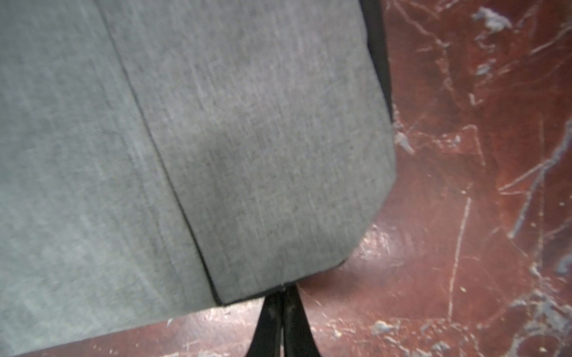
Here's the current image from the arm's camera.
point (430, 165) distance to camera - 93 mm
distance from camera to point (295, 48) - 75 mm
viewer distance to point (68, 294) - 81 mm
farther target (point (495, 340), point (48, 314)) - point (495, 340)
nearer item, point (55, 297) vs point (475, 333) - point (55, 297)
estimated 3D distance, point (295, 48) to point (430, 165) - 78 mm
